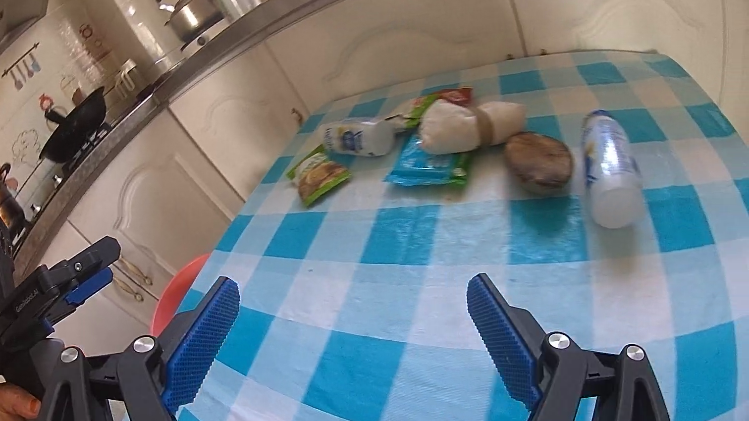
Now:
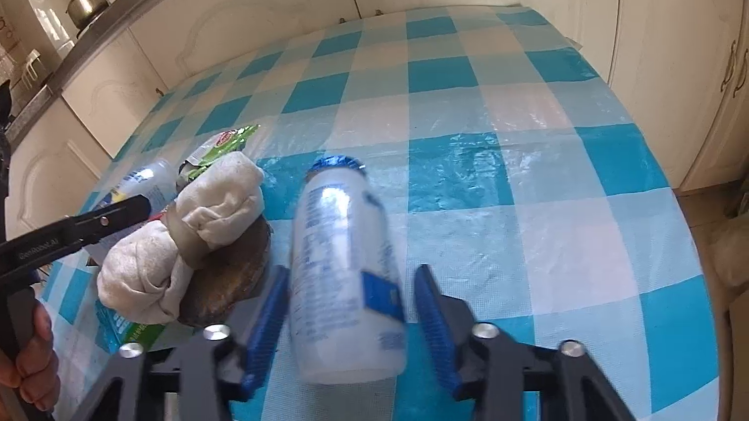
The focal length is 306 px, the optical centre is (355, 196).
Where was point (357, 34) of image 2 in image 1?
[535, 73]
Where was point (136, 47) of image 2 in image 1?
[273, 63]
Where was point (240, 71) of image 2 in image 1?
hidden
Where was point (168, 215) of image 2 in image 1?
moved
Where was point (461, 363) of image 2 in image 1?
on the gripper
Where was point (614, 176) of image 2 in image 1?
out of view
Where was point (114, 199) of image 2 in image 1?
moved
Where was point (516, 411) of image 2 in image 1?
on the gripper
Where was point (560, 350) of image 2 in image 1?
on the gripper
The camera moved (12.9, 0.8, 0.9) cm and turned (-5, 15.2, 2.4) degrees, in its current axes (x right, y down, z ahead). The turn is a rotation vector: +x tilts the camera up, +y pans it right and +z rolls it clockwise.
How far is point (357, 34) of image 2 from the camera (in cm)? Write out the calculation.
In image 1: (535, 73)
Lens distortion: too large to triangulate
Depth ≈ 33.7 cm
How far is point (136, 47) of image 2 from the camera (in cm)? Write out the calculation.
In image 1: (273, 63)
Lens distortion: too large to triangulate
Depth ≈ 41.7 cm
